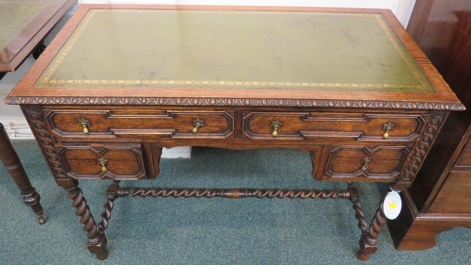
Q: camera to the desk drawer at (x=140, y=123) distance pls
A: 1.21 meters.
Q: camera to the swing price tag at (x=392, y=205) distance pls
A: 1.42 meters.
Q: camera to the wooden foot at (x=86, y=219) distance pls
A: 1.46 meters.
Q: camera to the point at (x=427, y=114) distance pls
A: 1.17 meters.
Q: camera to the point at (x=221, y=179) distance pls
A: 1.89 meters.
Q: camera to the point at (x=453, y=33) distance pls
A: 1.36 meters.
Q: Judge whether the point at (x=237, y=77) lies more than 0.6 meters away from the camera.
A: Yep.
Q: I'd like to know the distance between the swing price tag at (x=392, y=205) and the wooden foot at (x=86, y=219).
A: 1.01 meters.
